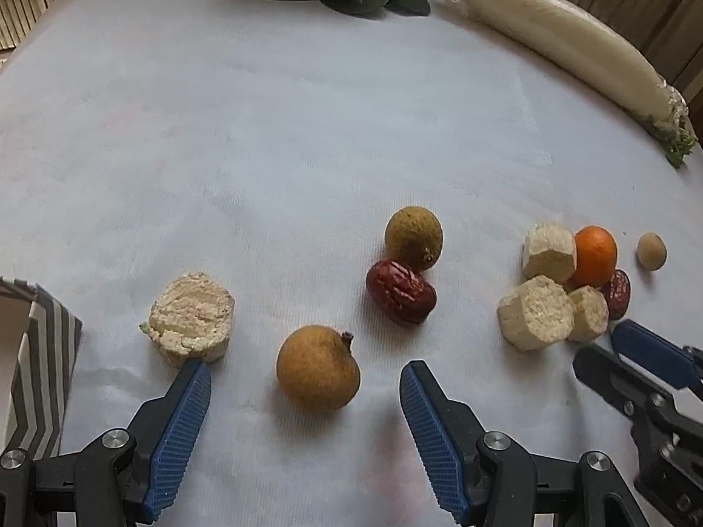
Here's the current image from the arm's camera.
Question: If the wrapped white radish is ranked as more distant from the camera than the brown longan, is that ranking correct or wrong?
Answer: Correct

Question: Pulled directly away from the camera, would the brown longan lead the way ahead of the wrapped white radish?
Answer: No

Question: Turning the picture a quarter turn counterclockwise, is the brown longan then below or above the wrapped white radish?
Answer: Below

Question: Knock the pale chunk into the brown longan: which way does the brown longan go on camera, left or right?
Answer: Right

Question: To drag a cursor across this photo from the red date to the pale chunk, which way would you move the mouse, left or right?
Answer: Left

Question: If this photo were printed as a transparency, would the wrapped white radish appear on the right or left when viewed face-up?
Answer: Right

